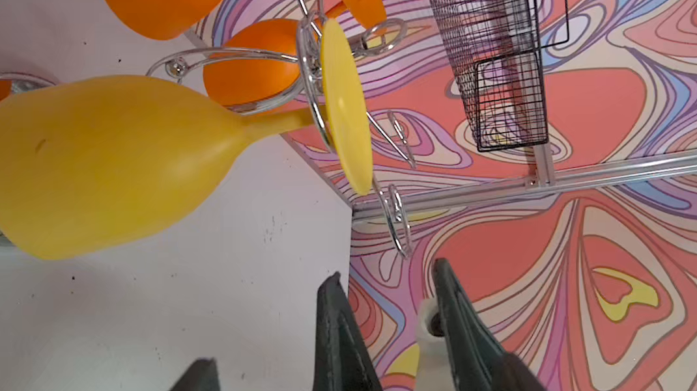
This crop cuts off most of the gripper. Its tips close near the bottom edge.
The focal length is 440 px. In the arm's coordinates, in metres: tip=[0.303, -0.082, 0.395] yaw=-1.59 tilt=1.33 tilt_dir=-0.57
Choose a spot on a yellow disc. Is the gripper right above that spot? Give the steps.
Yellow disc: at (355, 133)
Where the gripper would land: left of the picture
Offset right in the picture ~ 0.057 m
Offset up in the picture ~ 0.094 m
Picture right, in the arm's axes = (cos(yaw), sin(yaw)) = (cos(-1.59), sin(-1.59)) = (-0.019, -1.000)
Picture up, in the arm's axes = (-sin(yaw), cos(yaw)) = (1.000, -0.019)
Move = offset right * picture right + offset up * picture up = 0.057 * (-0.019, -1.000) + 0.094 * (1.000, -0.019) = (0.093, -0.059) m
Goal = tip + move = (0.303, -0.082) + (0.093, -0.059) = (0.396, -0.141) m
Distance to move = sqrt(0.093**2 + (-0.059)**2) = 0.110 m
Lined up (within 0.02 m)? 0.110 >= 0.02, so no
